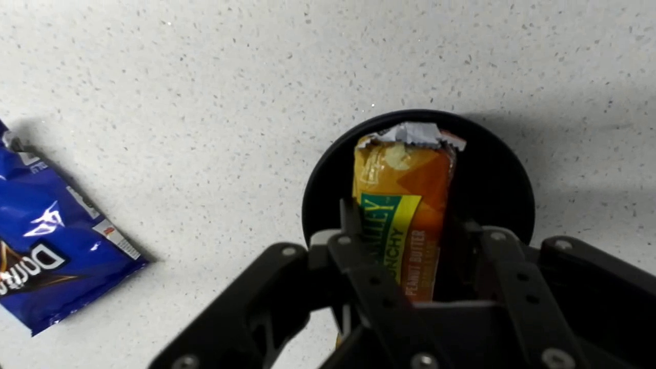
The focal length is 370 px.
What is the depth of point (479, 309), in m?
0.093
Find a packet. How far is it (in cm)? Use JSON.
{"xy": [404, 167], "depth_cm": 14.8}
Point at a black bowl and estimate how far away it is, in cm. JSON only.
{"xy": [490, 192], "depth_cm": 20.0}
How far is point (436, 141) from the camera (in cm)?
14.8
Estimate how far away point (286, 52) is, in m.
0.236
